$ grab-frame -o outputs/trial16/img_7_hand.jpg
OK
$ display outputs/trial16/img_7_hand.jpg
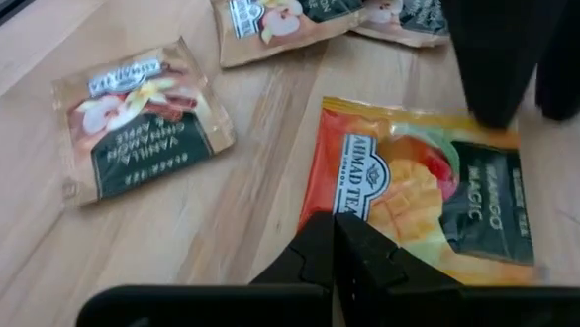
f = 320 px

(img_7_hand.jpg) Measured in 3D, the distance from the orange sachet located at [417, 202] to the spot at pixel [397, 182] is one centimetre.
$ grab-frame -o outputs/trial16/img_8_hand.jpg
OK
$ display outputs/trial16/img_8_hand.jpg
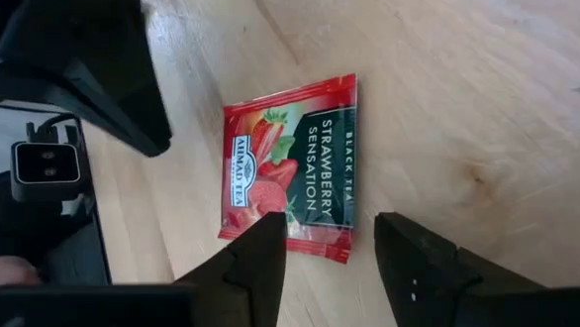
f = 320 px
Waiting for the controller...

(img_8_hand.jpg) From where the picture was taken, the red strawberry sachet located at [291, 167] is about thirteen centimetres away.
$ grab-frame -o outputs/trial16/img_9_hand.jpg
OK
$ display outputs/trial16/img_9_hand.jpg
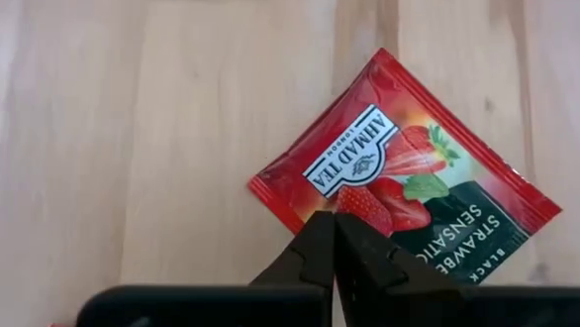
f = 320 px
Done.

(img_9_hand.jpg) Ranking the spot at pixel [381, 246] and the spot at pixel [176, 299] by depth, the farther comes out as the spot at pixel [381, 246].
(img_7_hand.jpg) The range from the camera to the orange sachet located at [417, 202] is eleven centimetres.
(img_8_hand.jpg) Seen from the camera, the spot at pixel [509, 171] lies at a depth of eight centimetres.
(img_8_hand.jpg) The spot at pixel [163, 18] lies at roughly twenty-two centimetres from the camera.
